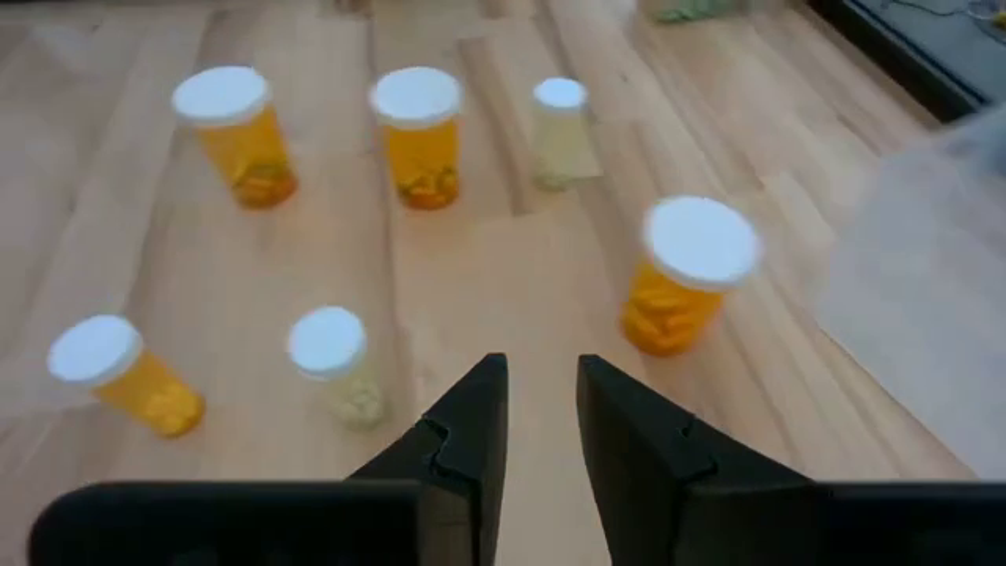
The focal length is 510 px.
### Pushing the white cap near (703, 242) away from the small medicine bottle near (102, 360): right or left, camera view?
right

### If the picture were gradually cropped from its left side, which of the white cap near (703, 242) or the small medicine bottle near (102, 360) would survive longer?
the white cap

